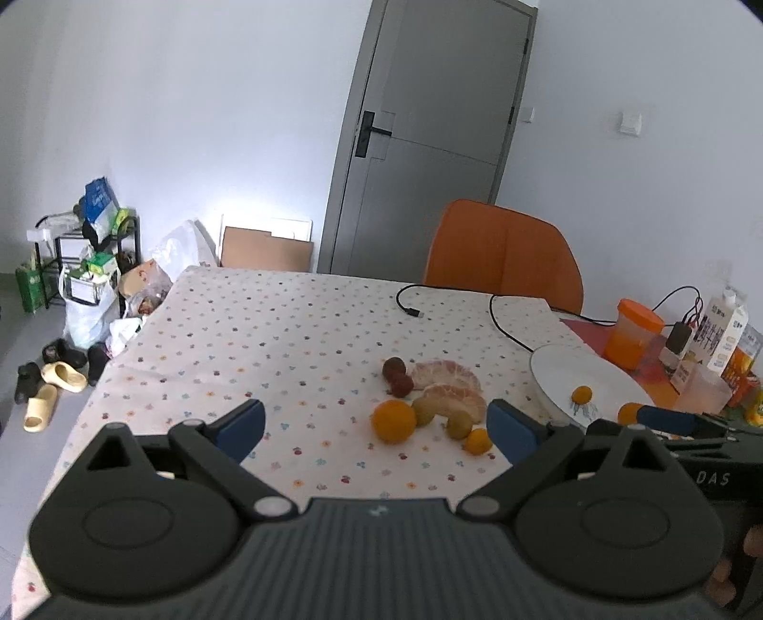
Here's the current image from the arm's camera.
The plate near column 560, row 369 and the small fruit near column 393, row 420 sit about 28.3 centimeters from each other.
In reality, the small fruit near column 393, row 420 is 3.7 centimeters wide.
